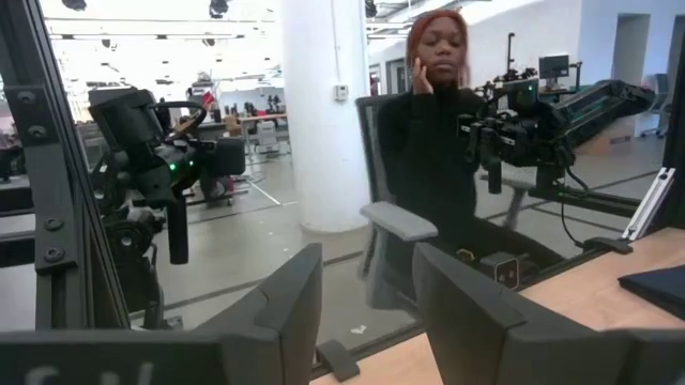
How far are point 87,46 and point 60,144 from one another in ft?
14.829

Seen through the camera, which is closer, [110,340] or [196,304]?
[110,340]

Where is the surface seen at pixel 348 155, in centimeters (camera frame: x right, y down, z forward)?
(7.1, -31.0, 272.3)

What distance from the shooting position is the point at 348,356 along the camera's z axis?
1.235 ft

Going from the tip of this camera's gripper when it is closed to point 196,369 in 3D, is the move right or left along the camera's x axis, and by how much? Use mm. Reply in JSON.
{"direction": "left", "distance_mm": 25}

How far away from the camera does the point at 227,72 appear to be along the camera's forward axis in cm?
409.2

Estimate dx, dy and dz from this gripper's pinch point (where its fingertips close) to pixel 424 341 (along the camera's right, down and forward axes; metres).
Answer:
(0.088, 0.151, 0.292)

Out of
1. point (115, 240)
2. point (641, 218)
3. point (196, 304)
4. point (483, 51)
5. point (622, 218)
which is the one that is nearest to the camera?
point (115, 240)

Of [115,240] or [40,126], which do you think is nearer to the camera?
[40,126]

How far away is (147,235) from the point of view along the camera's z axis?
458 millimetres

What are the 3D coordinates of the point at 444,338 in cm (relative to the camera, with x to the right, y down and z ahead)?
(2.5, 3.4, 8.3)

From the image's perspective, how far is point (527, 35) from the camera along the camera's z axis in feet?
15.020

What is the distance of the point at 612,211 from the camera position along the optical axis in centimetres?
72.5

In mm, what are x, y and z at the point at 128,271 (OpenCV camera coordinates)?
(-268, 97, 440)

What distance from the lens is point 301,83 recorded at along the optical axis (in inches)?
101.21

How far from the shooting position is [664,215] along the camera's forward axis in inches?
24.58

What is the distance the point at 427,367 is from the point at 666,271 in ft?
1.242

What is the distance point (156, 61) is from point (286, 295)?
4581mm

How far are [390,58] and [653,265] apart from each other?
443.5 cm

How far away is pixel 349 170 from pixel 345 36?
0.989 meters

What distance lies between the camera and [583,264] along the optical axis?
534 mm

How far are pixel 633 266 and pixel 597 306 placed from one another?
0.473 ft

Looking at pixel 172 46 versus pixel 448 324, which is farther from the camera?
pixel 172 46

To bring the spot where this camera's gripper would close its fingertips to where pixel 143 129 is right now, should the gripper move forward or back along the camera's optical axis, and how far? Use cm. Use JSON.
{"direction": "forward", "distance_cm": 32.4}

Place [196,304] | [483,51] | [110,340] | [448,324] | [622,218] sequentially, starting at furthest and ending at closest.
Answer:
[483,51] → [196,304] → [622,218] → [448,324] → [110,340]

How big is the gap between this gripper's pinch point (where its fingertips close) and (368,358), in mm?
319

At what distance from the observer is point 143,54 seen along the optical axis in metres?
3.828
